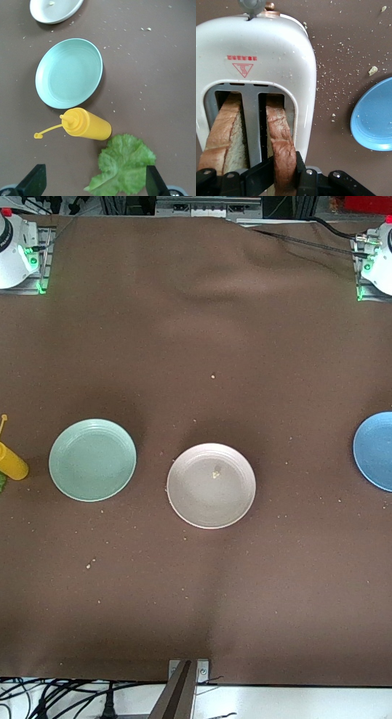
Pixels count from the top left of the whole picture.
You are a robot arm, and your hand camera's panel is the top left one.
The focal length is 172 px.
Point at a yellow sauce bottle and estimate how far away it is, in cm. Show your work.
Pixel: (88, 124)
Edges: (73, 136), (73, 108)
Size in the image = 136 - 108 = 28 px
Real size ≈ 4.5 cm
Distance from the camera = focal length * real size / size in the image = 172 * 4.5 / 28 = 27.6 cm
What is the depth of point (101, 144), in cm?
40.2
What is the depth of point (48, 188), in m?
0.415
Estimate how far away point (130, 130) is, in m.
0.388
